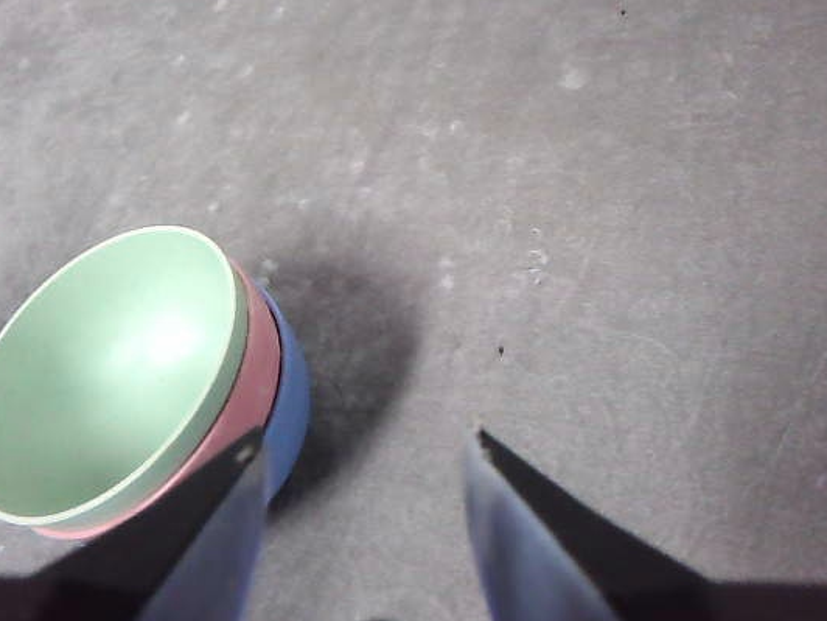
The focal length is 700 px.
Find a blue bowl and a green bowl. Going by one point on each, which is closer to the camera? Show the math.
Blue bowl: at (286, 424), depth ≈ 32.0 cm
Green bowl: at (108, 377), depth ≈ 39.0 cm
Comparison: 32.0 < 39.0
Closer: blue bowl
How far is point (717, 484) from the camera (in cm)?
28.9
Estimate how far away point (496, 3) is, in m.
0.494
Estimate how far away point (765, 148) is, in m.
0.355
